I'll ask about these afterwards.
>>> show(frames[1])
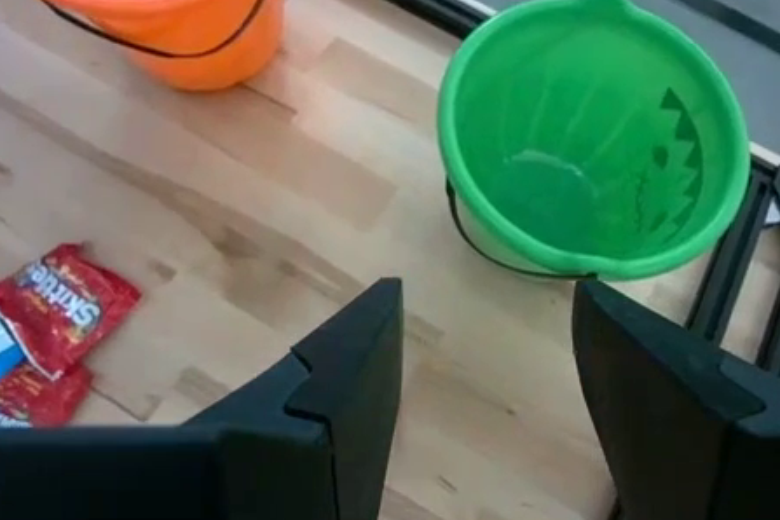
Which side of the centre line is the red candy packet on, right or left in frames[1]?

left

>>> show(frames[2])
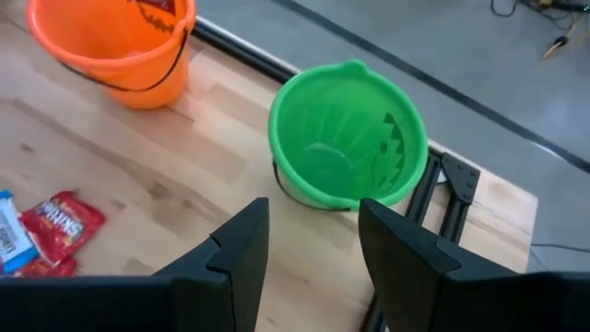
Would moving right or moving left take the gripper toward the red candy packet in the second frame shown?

left

